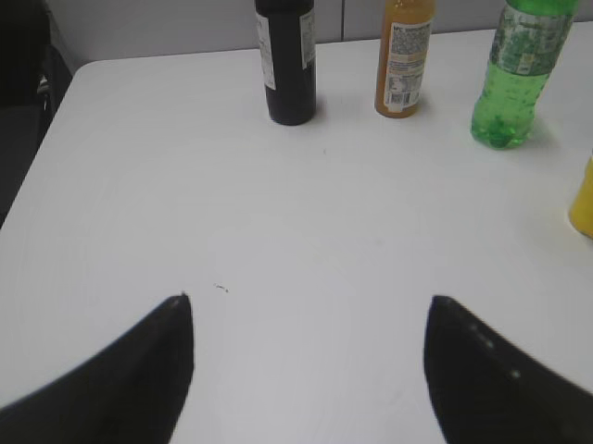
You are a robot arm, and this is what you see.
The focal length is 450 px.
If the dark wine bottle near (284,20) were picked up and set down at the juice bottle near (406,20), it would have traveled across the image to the right.
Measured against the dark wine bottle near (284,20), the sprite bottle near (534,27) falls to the right in the image.
